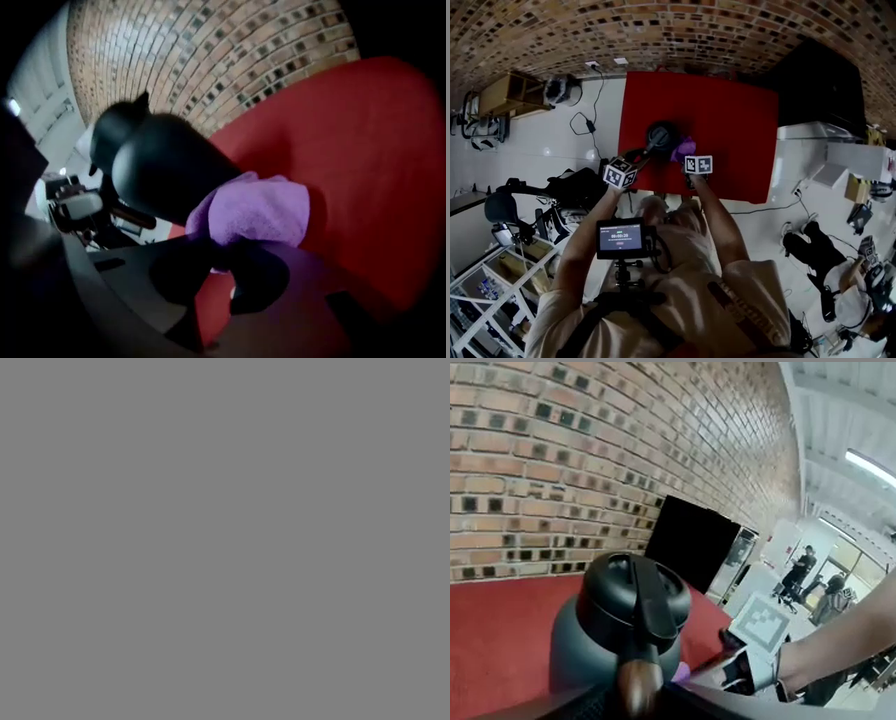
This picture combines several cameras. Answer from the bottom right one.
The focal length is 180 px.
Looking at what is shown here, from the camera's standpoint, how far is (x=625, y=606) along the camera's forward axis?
101 millimetres

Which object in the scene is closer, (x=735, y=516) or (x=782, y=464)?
(x=735, y=516)

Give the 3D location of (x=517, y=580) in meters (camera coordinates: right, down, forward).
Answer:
(-0.367, 0.078, 0.331)

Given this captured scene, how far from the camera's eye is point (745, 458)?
56.50 inches

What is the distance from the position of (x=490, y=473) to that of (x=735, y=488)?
1.547m

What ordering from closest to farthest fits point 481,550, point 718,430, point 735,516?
point 481,550 → point 718,430 → point 735,516

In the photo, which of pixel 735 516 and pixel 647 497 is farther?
pixel 735 516

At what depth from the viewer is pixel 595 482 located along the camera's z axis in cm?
65.8

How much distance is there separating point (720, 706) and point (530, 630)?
0.341m

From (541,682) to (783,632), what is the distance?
336 mm

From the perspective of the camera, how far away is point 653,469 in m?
0.842

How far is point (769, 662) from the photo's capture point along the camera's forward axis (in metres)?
0.171

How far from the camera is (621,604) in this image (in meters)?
0.101

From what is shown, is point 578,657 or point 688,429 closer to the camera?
point 578,657

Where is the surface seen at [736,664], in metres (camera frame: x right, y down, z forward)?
(0.086, 0.147, 0.193)

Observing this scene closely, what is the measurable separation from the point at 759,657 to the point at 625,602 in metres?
0.175

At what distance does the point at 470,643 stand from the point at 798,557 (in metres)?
5.301

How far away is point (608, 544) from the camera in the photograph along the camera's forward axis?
2.688ft

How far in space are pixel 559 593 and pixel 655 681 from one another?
39.3cm

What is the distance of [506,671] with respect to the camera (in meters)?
0.148

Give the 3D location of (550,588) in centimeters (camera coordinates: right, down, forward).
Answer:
(-29.4, 10.3, 36.6)

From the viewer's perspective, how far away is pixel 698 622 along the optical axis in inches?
20.62

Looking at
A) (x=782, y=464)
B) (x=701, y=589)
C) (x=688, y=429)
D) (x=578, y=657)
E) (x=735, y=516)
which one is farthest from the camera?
(x=782, y=464)
